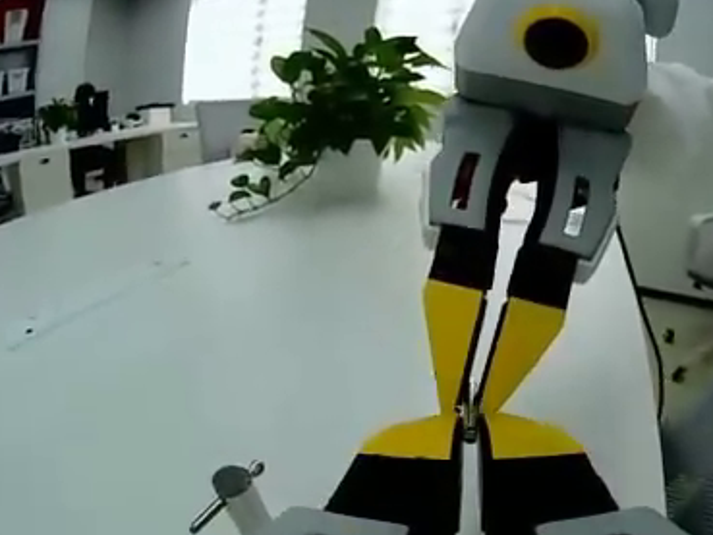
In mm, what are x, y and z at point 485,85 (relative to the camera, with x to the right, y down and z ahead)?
(49, -72, 144)

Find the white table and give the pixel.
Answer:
(51, 402)

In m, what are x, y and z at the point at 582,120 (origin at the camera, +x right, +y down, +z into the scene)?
(0.089, -0.060, 0.139)

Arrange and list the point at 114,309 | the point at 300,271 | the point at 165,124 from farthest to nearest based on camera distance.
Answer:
the point at 165,124 → the point at 300,271 → the point at 114,309

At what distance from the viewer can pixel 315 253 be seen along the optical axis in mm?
581

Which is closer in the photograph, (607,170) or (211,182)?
(607,170)

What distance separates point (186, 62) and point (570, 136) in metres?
4.56

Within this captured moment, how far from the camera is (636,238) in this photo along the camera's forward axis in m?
1.90

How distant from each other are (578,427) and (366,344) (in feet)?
0.66

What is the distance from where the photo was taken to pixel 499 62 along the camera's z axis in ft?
0.42

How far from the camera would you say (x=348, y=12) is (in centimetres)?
244.4

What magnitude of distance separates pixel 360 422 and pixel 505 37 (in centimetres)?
25.9

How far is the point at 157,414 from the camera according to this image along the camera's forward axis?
0.28 meters

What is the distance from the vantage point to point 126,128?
3.00 metres

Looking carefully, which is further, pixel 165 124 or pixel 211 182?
pixel 165 124

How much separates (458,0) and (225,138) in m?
1.63

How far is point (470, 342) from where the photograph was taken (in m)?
0.13

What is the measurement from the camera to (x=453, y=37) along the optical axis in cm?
215.2
